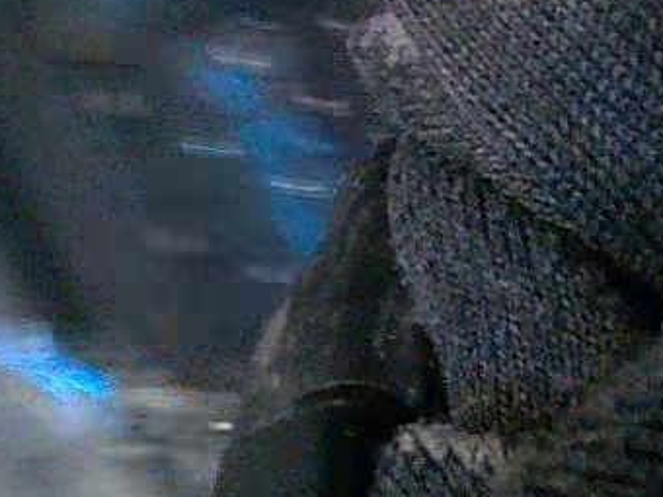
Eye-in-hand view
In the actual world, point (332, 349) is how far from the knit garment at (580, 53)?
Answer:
about 0.03 m
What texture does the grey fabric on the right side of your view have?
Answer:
It has a ribbed, knitted texture with rows of visible stitches.
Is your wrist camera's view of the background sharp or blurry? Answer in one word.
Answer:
Blurry
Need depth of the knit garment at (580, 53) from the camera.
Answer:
about 0.05 m
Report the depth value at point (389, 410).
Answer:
about 0.06 m
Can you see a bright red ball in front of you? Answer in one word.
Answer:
No
